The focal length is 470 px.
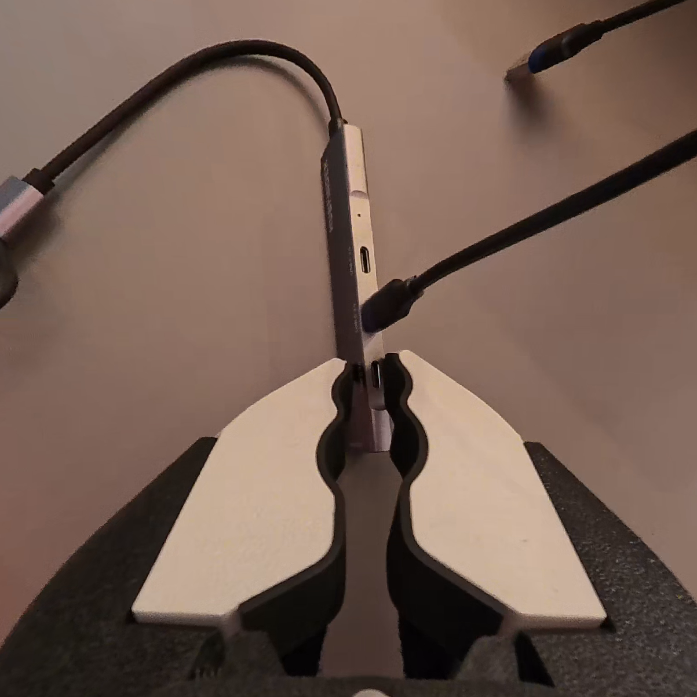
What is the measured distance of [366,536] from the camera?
14.9 centimetres

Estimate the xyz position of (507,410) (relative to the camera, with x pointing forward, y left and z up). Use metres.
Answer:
(0.162, -0.057, -0.023)

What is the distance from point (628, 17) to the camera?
0.625 ft

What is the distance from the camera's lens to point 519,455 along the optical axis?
8.8cm

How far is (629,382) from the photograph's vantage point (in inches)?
6.60

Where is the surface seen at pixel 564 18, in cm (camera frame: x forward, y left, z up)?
(19.8, -8.8, 13.1)

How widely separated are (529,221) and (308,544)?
7.7 centimetres

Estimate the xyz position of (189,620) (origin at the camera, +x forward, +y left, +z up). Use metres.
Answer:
(0.060, 0.021, -0.037)

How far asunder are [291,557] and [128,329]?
11.6 centimetres

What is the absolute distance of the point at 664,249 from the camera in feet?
0.59

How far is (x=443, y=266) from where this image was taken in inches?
4.76

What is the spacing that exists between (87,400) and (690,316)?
0.22 m

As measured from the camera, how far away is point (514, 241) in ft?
0.34

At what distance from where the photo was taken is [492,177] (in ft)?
0.59

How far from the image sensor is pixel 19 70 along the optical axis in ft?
0.57
